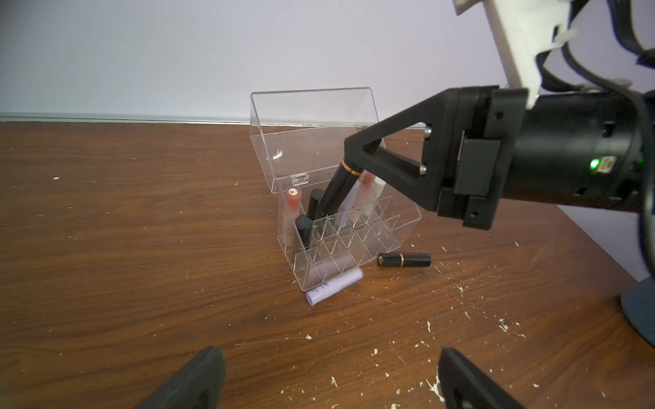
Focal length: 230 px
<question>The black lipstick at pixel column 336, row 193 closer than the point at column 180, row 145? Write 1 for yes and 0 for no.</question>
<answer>1</answer>
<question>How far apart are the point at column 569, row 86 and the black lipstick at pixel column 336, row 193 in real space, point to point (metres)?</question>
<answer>I'd say 0.159 metres.</answer>
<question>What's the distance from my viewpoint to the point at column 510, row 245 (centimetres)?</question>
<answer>44.1 centimetres from the camera.</answer>
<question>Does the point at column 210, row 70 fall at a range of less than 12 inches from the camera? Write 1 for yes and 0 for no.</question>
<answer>0</answer>
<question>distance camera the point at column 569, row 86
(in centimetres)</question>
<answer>It's 12.3 centimetres away.</answer>
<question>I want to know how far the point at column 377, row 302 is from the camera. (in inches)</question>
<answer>Around 12.2 inches.</answer>
